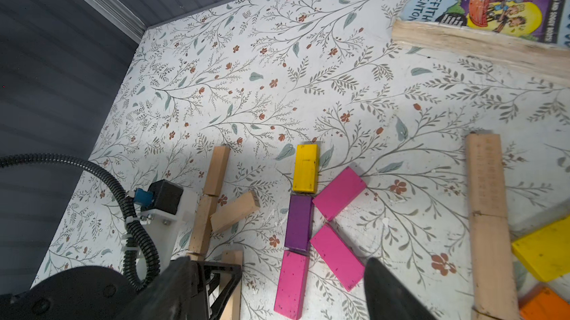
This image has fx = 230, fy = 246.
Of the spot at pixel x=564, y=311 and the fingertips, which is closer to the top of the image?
the fingertips

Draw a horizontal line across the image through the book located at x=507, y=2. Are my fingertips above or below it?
below

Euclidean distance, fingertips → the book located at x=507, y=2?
35.3 cm

